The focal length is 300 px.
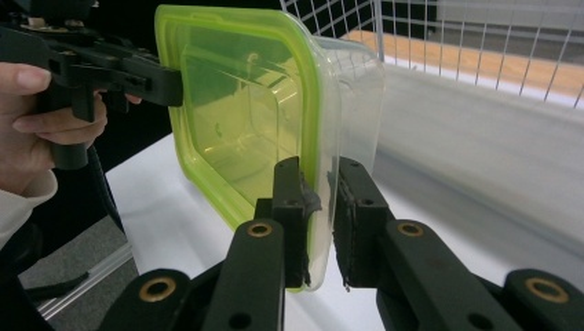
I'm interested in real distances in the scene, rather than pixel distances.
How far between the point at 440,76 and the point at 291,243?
1.401 feet

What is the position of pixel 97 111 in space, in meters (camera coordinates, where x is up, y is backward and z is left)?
(0.043, -0.238, 0.156)

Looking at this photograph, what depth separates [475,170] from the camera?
0.29 metres

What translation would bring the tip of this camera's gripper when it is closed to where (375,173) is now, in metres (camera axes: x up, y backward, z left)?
(-0.003, -0.237, -0.089)

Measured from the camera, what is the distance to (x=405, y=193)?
12.48 inches

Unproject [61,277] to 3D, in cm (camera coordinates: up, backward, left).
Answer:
(-49.2, -129.7, 100.5)

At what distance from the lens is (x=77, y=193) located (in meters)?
1.24

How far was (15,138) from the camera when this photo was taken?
0.23 m

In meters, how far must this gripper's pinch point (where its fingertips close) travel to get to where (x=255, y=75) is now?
0.07

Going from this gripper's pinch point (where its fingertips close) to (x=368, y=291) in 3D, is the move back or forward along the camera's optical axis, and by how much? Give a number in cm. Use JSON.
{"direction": "forward", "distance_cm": 14.6}

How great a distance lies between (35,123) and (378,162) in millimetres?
325

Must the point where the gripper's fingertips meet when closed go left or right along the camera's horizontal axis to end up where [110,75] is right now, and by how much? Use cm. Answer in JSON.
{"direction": "left", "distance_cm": 12.5}

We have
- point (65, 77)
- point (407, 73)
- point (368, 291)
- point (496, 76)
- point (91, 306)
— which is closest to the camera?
point (65, 77)

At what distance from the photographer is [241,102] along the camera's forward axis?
0.17 metres

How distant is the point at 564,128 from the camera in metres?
0.30

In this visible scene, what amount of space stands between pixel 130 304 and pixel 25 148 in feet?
0.87

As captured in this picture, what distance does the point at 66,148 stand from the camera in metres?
0.24

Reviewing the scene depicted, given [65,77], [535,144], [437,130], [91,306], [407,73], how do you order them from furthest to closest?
[91,306] > [407,73] > [437,130] > [535,144] > [65,77]

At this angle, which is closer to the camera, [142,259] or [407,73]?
[142,259]

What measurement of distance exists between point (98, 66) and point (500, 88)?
427 millimetres

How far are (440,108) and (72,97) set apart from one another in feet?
1.23

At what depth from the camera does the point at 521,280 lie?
5.4 centimetres

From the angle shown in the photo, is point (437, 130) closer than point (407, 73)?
Yes

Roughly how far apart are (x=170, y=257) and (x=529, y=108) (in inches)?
17.32

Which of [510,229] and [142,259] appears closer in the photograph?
[510,229]

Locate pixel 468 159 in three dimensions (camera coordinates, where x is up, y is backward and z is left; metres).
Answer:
(0.006, -0.306, -0.182)

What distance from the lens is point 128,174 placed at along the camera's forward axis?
0.49 metres
